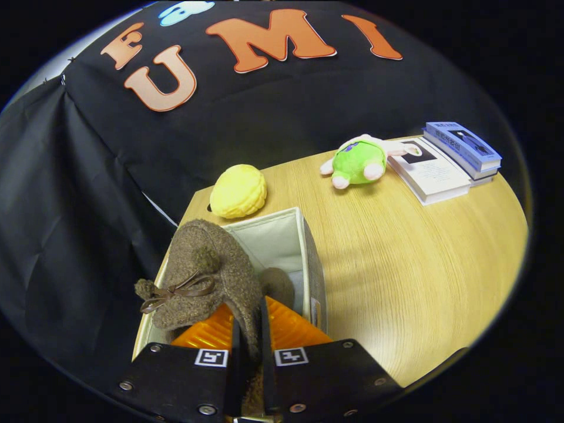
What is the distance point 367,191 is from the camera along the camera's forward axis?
0.428m

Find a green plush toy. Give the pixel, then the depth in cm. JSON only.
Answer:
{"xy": [359, 161], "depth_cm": 37.0}

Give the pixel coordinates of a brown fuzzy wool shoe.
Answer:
(206, 276)

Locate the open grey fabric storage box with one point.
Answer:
(306, 252)

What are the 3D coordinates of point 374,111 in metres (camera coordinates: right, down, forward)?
(0.345, -0.399, 0.535)

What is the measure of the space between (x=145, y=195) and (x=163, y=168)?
226mm

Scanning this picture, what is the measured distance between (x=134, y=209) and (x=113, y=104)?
0.568m

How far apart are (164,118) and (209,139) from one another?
0.688ft

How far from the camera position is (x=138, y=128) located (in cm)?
55.2

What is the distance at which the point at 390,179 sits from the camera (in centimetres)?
42.4

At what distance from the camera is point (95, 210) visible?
0.510 m

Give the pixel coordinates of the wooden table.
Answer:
(415, 276)

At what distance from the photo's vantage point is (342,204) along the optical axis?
16.84 inches

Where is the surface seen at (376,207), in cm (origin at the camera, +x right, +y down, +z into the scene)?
(21.1, -1.3, 39.0)

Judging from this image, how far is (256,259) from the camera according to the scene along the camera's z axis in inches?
11.45

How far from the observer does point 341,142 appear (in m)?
0.639

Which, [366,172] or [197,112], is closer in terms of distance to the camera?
[366,172]

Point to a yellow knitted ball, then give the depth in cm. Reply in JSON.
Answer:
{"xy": [237, 191], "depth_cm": 44.9}

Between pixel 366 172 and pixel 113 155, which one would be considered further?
pixel 113 155

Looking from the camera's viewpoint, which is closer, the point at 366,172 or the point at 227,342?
the point at 227,342

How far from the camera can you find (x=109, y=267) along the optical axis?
520 millimetres

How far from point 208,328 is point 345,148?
44.3 centimetres
